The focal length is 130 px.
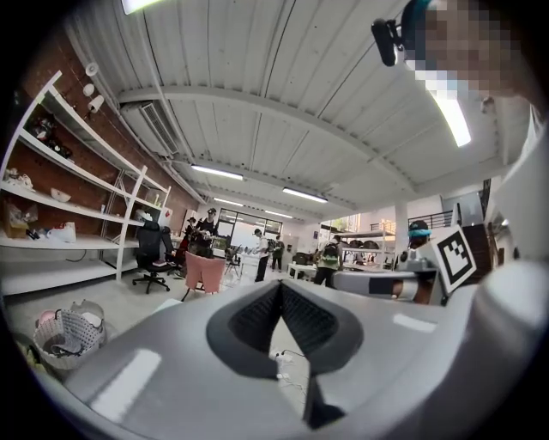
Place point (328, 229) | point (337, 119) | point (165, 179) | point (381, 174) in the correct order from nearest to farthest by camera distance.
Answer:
point (337, 119) → point (381, 174) → point (165, 179) → point (328, 229)

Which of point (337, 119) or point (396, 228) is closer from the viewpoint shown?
point (337, 119)

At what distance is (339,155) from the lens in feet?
6.778

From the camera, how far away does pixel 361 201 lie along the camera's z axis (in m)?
3.526

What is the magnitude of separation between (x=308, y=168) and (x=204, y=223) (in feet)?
8.722

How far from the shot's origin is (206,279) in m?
1.753

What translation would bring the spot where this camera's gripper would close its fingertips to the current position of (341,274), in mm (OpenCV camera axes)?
(75, 17, 38)

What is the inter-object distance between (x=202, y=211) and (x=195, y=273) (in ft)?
12.920

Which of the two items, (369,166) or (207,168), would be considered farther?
(207,168)

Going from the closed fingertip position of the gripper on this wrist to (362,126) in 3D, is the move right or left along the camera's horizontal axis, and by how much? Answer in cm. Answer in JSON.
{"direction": "right", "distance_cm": 117.4}

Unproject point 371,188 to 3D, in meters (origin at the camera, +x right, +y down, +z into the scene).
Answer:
(2.350, -0.758, 2.734)

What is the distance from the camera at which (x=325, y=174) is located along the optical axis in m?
2.705

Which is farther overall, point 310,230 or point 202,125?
point 310,230

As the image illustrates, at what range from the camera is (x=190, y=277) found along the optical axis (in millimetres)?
1709

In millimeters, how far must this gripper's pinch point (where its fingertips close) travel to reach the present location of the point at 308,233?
5192

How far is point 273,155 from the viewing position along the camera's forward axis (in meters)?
2.459

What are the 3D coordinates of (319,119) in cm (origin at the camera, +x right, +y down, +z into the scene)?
(57.4, -133.6, 142.8)

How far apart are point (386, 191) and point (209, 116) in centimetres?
406.6

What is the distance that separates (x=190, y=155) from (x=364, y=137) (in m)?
3.380

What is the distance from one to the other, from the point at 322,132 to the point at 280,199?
3.404 metres

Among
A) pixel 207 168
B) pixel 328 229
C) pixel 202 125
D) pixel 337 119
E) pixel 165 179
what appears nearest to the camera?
pixel 337 119

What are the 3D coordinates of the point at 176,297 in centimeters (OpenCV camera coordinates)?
(-166.9, 130.9, 165.0)

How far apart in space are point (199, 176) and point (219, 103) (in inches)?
122.35

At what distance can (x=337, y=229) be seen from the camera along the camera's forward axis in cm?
489.9

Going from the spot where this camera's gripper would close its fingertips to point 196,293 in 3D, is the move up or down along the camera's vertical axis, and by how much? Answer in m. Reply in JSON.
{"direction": "down", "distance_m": 1.375}

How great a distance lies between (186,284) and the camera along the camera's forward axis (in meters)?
1.703

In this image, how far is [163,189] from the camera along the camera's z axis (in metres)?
2.331
